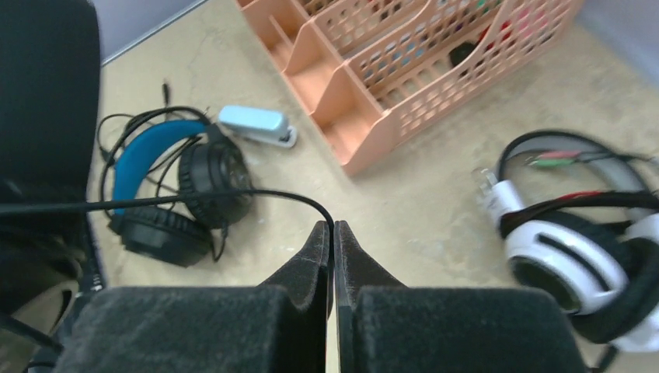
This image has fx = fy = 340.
- depth reading for the point at [60, 134] (inches): 3.5
- the point at [471, 38] z-depth (inches): 17.4
- the point at [587, 331] depth (from camera) (inches): 11.1
